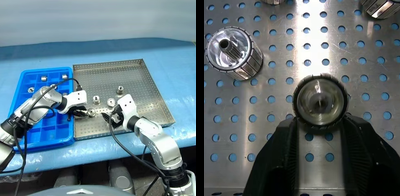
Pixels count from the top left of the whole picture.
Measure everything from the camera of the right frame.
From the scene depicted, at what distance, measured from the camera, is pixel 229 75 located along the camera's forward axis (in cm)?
13.2

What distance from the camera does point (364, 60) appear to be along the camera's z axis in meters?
0.125

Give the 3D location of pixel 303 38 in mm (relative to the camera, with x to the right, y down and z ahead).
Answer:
(1, -50, 133)

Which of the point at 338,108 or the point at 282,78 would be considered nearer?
the point at 338,108

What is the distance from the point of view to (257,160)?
72 millimetres

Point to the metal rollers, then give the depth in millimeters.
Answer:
(320, 101), 107 millimeters

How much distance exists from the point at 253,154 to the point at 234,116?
33 millimetres

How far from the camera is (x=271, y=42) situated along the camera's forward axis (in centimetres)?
13.4

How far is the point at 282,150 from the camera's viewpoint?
73mm

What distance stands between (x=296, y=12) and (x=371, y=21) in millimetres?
63

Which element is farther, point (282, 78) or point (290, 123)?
point (282, 78)

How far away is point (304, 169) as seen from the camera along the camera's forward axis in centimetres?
11.2

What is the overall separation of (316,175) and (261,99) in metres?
0.069

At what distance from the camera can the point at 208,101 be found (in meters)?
0.131

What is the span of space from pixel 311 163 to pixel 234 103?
7.5 centimetres

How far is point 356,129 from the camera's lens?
0.087 m

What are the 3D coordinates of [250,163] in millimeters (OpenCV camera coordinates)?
(-38, 49, 119)
